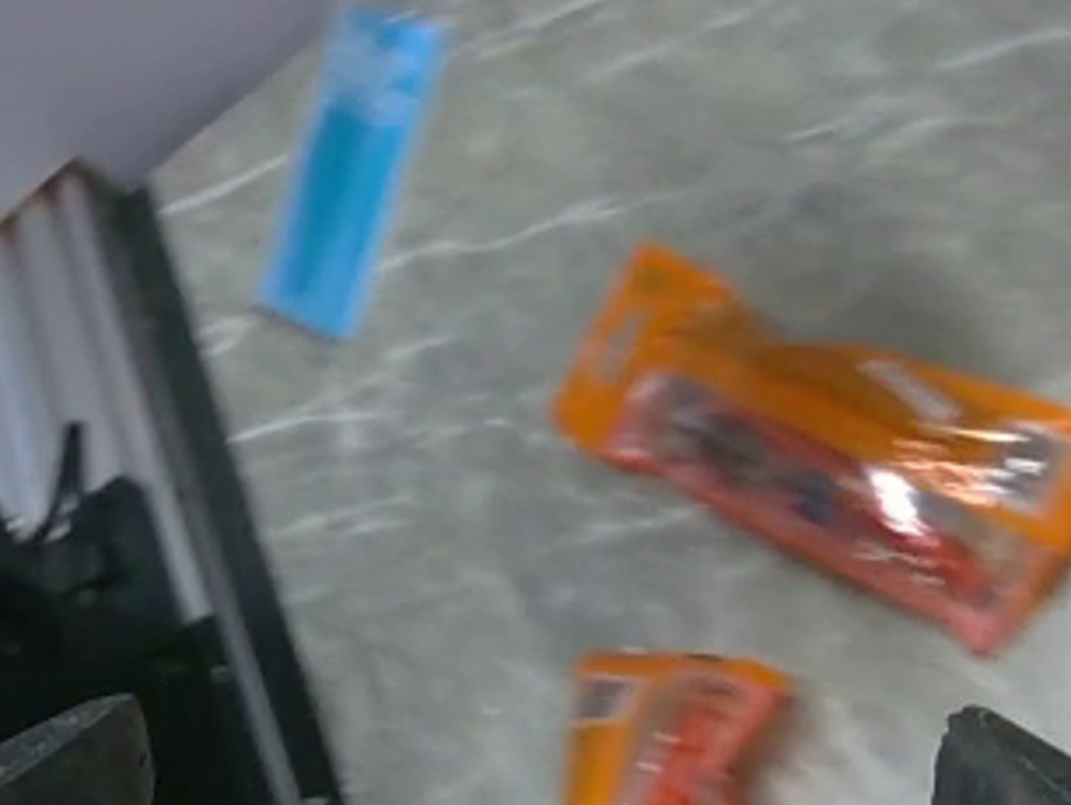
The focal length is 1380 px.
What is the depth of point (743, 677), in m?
0.409
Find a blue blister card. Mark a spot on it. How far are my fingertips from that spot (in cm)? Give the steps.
Where the fingertips would meet: at (530, 738), depth ≈ 14.9 cm
Blue blister card: at (379, 82), depth ≈ 27.6 cm
Forward = object depth − fingertip depth = 27.6 − 14.9 = 12.7 cm
Right of the fingertips ≈ -3.5 cm
Down from the fingertips ≈ -11.6 cm
Straight-line distance = √(forward² + right² + down²) = √(12.7² + (-3.5)² + (-11.6)²) = 17.6 cm
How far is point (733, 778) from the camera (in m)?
0.403
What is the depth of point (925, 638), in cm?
40.9
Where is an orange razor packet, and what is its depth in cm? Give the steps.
Location: (946, 488)
Opposite edges: (789, 548), (888, 351)
Span in pixels = √((888 − 789)² + (548 − 351)²) = 220 px
Actual span ≈ 6.7 cm
Depth = focal length × actual span ÷ span in pixels = 1380 × 6.7 ÷ 220 = 42.0 cm
